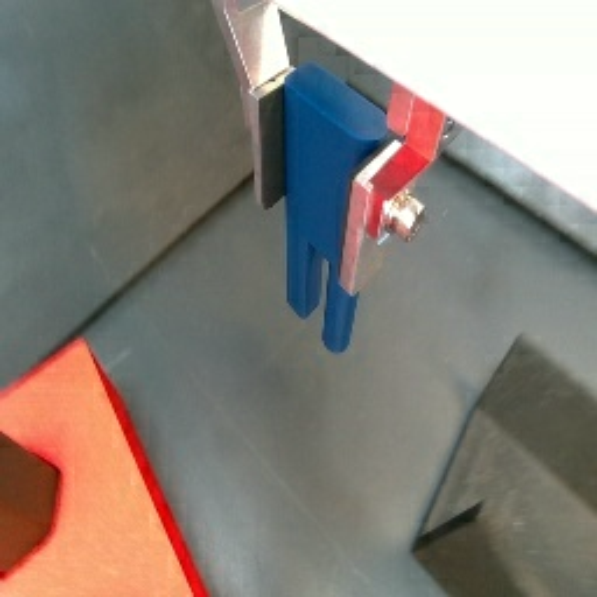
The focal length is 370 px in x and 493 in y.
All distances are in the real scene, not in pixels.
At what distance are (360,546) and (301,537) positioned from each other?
0.031 metres

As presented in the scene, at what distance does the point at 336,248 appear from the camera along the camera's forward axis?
5.50 inches

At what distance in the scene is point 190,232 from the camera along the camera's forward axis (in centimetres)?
27.4

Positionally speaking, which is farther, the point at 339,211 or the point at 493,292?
the point at 493,292

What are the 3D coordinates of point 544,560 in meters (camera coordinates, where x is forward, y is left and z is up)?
(0.185, -0.129, -0.099)

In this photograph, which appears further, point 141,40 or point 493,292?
point 493,292

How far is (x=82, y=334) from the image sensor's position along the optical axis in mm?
233

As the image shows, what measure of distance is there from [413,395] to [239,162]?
18.2cm

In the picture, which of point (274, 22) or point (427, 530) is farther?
point (427, 530)

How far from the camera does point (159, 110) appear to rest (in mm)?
248

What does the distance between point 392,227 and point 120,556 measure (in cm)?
13.4

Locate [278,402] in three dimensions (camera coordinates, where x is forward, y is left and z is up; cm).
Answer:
(22.1, 0.8, -4.6)

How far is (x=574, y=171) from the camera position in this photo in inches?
2.50

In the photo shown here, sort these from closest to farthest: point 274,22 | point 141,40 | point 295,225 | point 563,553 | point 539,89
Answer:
point 539,89 → point 274,22 → point 295,225 → point 563,553 → point 141,40

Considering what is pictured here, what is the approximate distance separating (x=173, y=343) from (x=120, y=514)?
3.92 inches

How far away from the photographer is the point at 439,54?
7.3 cm

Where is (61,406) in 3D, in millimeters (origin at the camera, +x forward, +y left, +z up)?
(162, 103, -36)

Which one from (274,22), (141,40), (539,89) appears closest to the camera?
(539,89)

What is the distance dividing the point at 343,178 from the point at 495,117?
0.055m

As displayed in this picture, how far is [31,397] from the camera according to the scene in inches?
6.43

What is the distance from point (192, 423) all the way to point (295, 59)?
0.240 m

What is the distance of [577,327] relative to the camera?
255 millimetres

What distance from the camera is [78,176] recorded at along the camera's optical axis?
0.221 m
